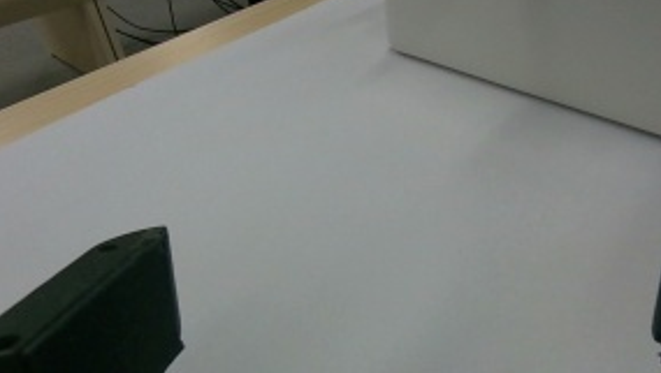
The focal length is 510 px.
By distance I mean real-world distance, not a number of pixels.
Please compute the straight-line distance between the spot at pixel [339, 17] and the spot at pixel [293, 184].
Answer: About 0.263 m.
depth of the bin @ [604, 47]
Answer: It's 0.310 m away.
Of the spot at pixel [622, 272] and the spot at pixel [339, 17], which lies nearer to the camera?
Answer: That's the spot at pixel [622, 272].
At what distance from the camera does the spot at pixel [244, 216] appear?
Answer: Close to 0.294 m.
